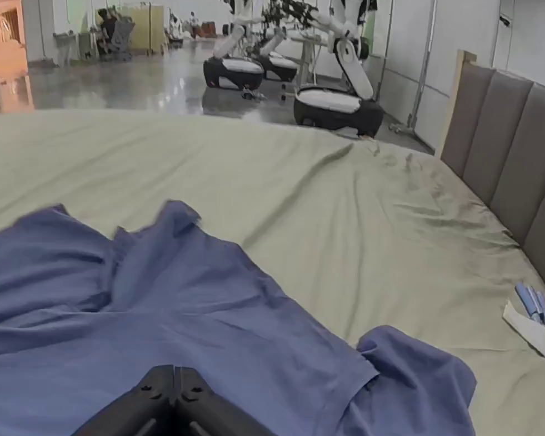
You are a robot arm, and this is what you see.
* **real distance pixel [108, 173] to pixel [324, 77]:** 5.3 m
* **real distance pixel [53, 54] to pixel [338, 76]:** 5.8 m
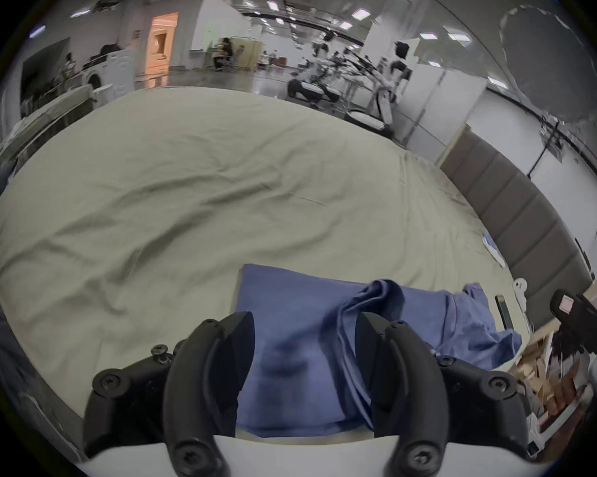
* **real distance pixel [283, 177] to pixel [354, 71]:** 4.8 m
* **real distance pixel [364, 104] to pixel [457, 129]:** 3.4 m
